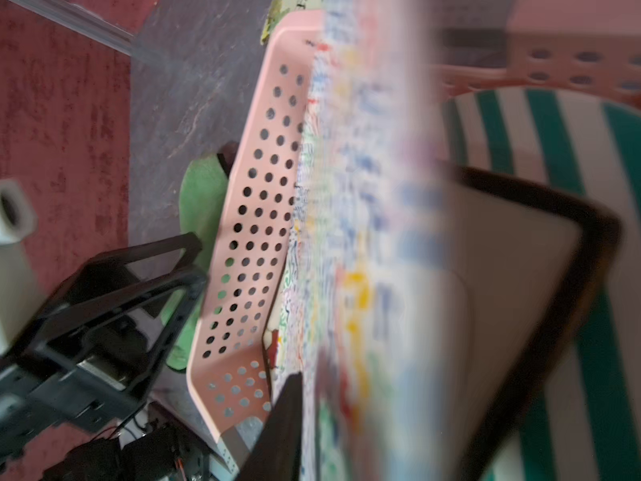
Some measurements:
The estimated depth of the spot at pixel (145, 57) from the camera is 57 centimetres.
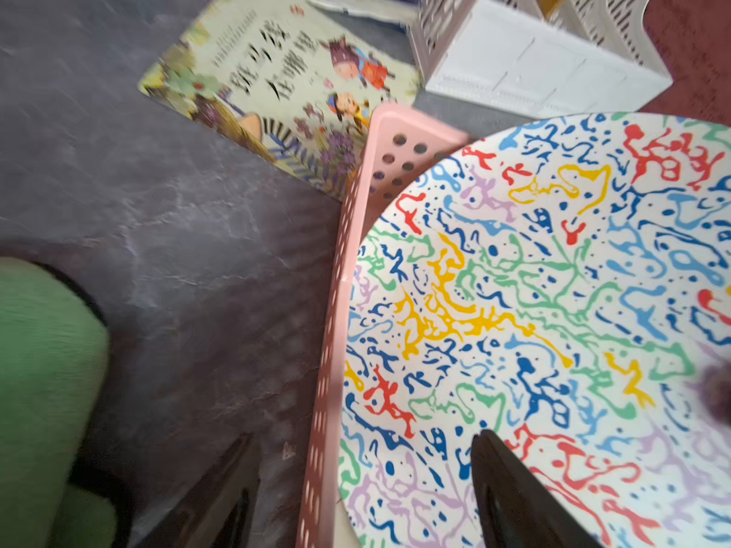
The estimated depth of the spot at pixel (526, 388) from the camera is 16 centimetres.
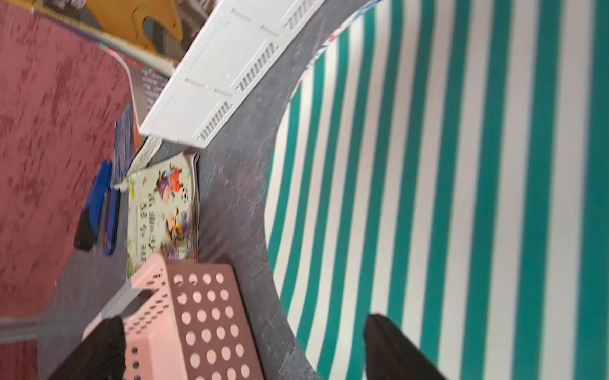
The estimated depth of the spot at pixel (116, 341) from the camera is 8 centimetres.
